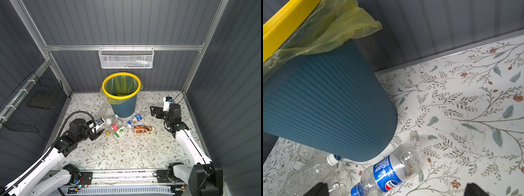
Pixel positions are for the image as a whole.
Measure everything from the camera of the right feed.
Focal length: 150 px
- Advance the TCP 0.06 metres along its approach direction: would it remain short of the blue-labelled bottle seen at x=389, y=174? (yes/no)
- yes
- Which direction, left or right, aligns the end effector with the blue-labelled bottle seen at x=389, y=174? Tell me briefly.
- Left, that's it.
